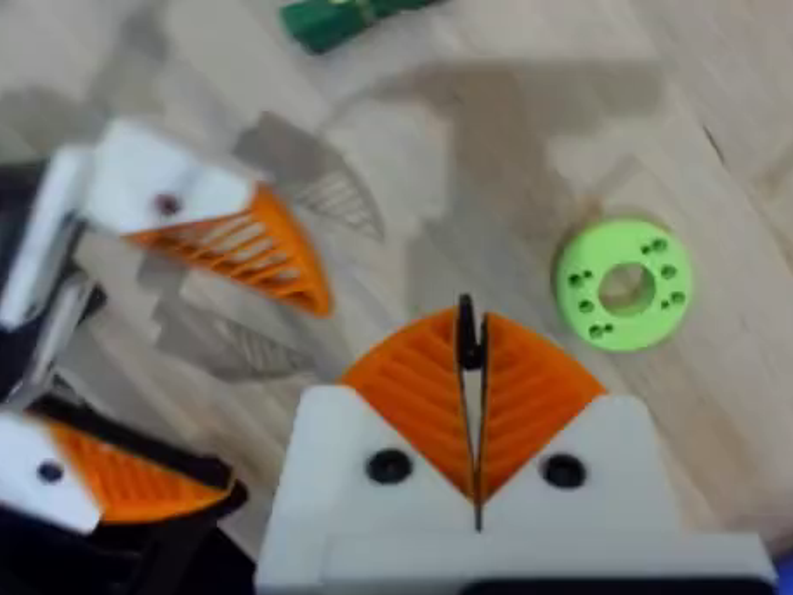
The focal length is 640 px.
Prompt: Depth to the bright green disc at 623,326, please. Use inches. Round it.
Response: ~17 in

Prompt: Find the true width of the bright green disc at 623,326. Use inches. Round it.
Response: ~3 in

